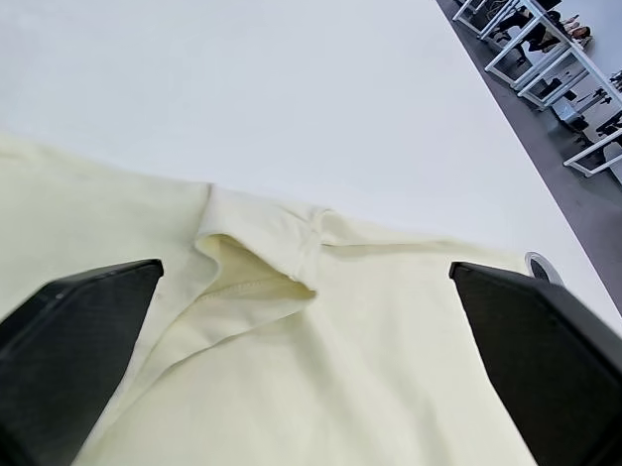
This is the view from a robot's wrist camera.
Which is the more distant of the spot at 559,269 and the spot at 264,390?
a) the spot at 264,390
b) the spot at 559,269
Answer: b
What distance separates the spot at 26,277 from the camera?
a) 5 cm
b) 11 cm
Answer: b
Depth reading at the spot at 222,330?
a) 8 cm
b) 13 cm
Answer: b
